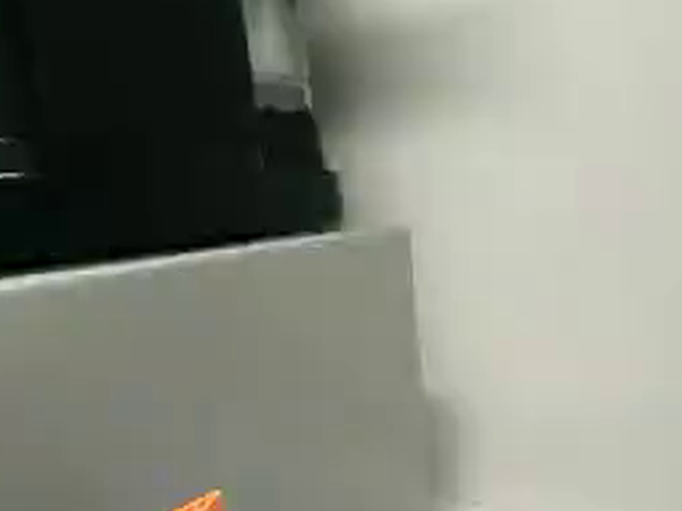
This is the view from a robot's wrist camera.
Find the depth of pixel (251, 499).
Around 30.5 centimeters.
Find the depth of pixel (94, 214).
Around 29.4 centimeters.
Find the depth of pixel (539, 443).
Around 43.3 centimeters.
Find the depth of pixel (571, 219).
Around 40.1 centimeters.
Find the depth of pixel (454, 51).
Around 44.9 centimeters.
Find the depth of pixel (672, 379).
Around 36.3 centimeters.
